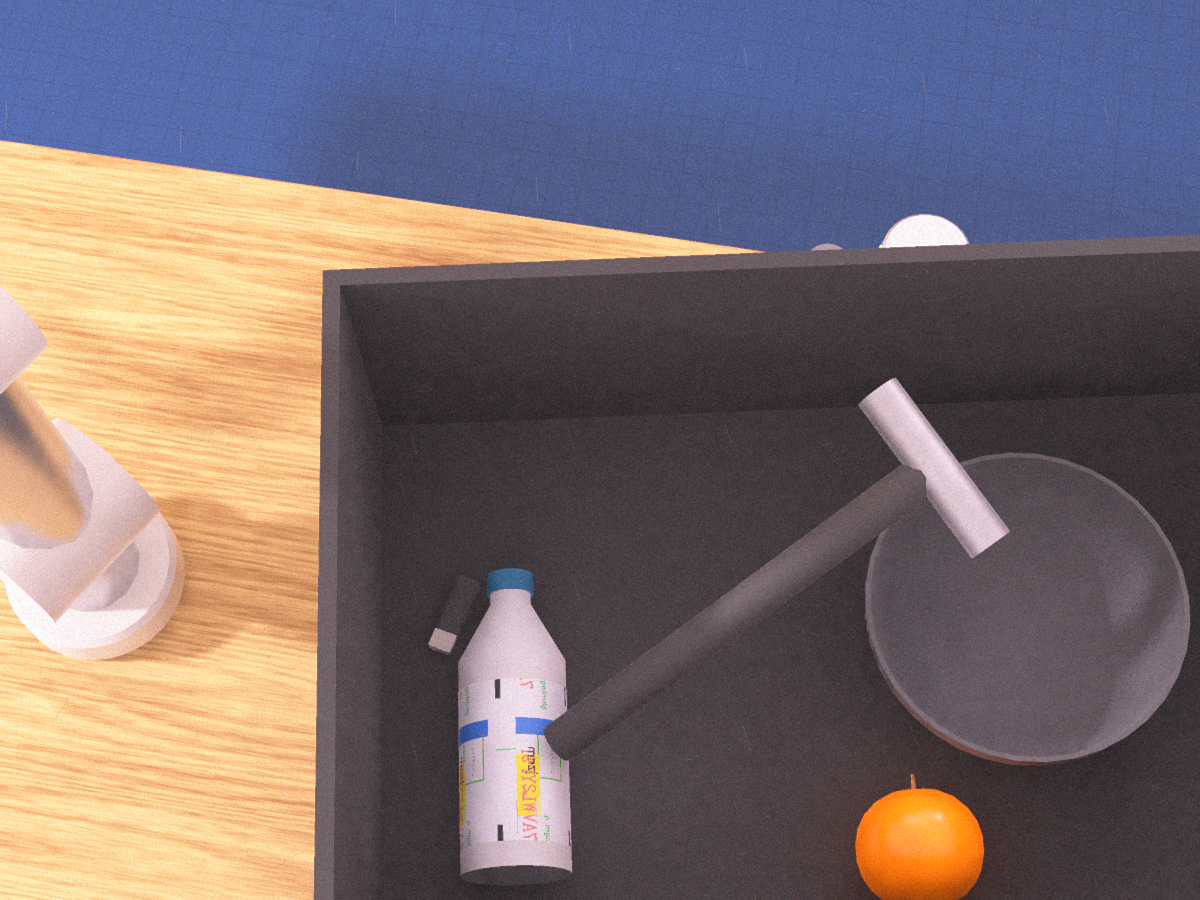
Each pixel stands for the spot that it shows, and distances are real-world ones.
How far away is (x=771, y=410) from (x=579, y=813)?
1.003ft

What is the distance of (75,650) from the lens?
4.384 ft

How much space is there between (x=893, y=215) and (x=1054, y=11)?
0.310 meters

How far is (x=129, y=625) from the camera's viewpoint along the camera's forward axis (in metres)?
1.331

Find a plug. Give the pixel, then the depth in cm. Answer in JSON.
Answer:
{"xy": [454, 614], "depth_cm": 135.2}

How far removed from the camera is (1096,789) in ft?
4.313

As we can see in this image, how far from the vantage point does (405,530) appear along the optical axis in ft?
4.548

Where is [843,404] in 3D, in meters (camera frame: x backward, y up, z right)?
(-1.410, 0.031, 0.166)

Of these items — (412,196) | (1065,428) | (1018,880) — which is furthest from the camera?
(412,196)

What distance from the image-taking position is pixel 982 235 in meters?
2.140

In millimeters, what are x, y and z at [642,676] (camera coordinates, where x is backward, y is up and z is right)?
(-1237, -135, 25)

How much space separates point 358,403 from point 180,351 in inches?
8.56

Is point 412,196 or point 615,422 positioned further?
point 412,196

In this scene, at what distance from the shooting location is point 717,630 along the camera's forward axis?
4.012 feet

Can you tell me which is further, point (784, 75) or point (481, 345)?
point (784, 75)

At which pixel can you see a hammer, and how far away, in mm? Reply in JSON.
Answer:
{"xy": [799, 566], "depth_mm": 1207}

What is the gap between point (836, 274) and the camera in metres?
1.224

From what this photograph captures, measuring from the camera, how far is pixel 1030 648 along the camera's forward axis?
134.5 cm

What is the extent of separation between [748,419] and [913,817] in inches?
12.22
